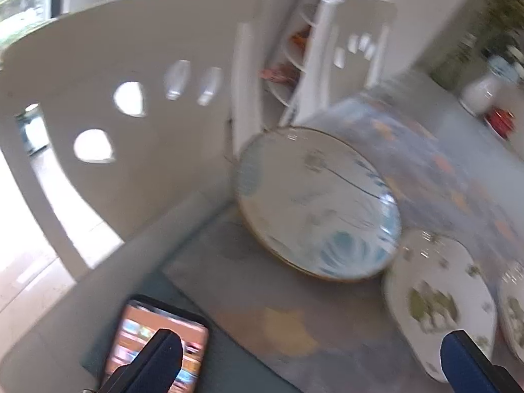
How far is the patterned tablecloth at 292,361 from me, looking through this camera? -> 25.9 centimetres, roughly.
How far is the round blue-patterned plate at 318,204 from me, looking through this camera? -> 35.7 centimetres, roughly.
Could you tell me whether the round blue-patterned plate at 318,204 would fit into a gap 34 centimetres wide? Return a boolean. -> True
